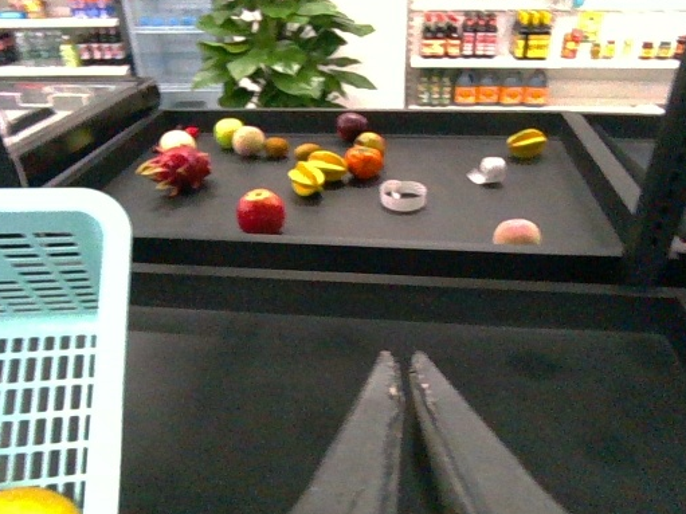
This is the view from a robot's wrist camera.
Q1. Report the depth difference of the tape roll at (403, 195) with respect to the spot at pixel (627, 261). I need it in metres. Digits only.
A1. 0.372

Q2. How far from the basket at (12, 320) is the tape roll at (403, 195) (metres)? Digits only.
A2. 0.807

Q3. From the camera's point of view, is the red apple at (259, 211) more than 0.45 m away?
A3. Yes.

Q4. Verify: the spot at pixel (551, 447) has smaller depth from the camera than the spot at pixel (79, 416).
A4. No.

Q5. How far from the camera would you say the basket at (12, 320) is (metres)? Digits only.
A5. 0.509

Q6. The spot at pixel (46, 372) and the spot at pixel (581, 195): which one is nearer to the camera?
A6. spot at pixel (46, 372)

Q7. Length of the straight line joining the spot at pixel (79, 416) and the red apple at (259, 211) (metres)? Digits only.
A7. 0.585

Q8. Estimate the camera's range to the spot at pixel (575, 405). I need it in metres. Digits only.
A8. 0.666

